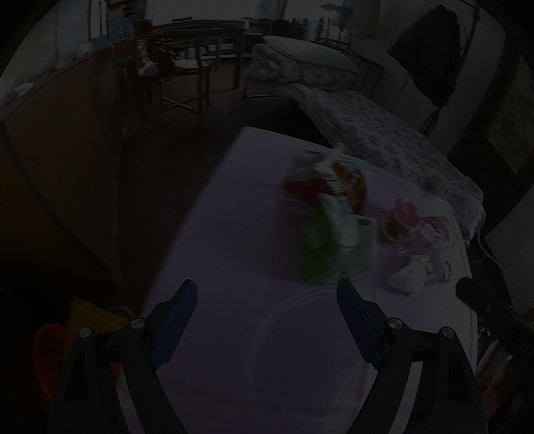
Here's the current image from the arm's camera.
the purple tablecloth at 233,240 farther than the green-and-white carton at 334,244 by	4.5cm
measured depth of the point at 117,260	62.9cm
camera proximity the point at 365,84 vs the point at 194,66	The point at 194,66
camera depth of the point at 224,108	137.9cm
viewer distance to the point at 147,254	68.8cm
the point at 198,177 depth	93.5cm
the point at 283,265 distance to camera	20.8cm
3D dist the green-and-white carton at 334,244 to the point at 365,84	196.8cm
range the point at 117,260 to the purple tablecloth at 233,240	69.5cm
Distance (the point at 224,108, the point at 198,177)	81.5cm
